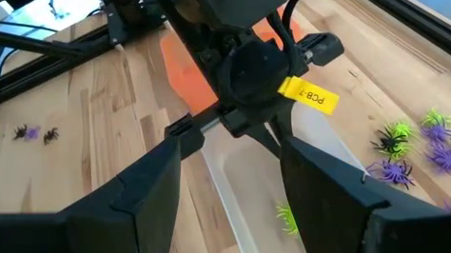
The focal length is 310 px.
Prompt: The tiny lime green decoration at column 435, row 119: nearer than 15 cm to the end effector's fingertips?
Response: No

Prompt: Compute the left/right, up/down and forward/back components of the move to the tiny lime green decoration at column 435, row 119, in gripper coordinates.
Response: Right 23.9 cm; down 8.5 cm; forward 20.8 cm

